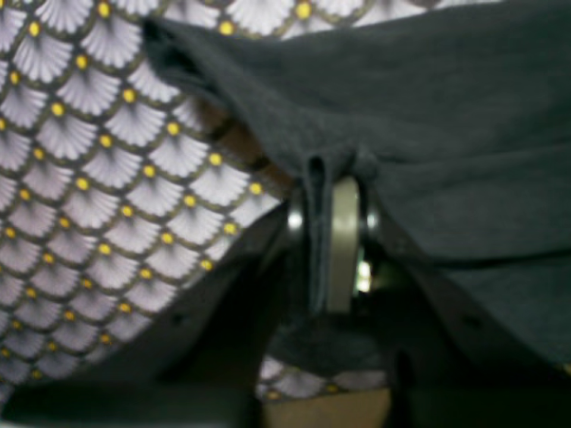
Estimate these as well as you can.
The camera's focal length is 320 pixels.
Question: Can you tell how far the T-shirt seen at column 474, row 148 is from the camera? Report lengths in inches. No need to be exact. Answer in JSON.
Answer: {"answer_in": 6}

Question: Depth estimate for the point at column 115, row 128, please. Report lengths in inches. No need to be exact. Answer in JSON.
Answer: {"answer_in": 7}

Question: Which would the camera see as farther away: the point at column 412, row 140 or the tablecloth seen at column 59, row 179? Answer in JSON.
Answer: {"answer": "tablecloth seen at column 59, row 179"}

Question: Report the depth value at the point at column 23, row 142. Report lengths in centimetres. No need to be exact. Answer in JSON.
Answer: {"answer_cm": 20}

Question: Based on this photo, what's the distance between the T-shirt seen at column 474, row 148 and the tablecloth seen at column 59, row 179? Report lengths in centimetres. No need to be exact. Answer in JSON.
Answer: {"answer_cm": 23}

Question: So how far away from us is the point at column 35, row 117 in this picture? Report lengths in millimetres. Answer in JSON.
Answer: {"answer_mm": 192}

